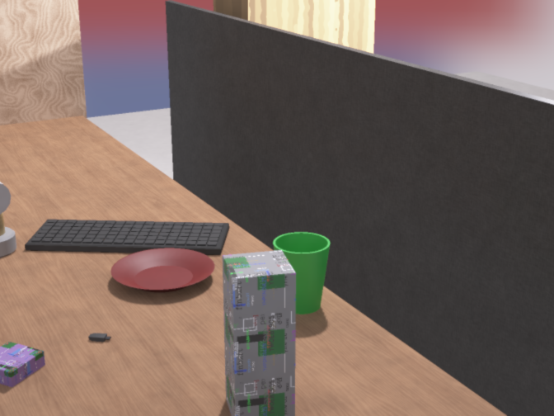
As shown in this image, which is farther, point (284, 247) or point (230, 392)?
point (284, 247)

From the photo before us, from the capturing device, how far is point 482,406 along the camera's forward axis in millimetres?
1100

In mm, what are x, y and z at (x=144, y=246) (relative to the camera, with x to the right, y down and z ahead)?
(-238, 69, 1569)

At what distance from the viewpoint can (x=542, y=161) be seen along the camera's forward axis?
1.344 metres

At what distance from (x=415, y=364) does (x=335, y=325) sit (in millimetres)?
155

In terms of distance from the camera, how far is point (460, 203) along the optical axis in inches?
60.49

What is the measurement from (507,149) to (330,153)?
21.90 inches

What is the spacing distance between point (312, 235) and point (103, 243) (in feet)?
1.401

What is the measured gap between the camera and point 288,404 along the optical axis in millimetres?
1058

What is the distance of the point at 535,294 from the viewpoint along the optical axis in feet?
4.615

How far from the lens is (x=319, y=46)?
1.868 m

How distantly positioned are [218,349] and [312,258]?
0.194m

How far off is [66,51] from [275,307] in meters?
1.682

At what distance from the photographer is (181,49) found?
2546 mm

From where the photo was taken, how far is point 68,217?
5.742 feet

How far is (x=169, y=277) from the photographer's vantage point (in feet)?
4.801

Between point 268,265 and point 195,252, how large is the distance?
0.517m

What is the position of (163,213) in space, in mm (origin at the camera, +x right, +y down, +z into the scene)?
(-230, 11, 1772)

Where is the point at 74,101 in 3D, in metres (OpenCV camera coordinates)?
(-0.588, -0.308, 2.535)
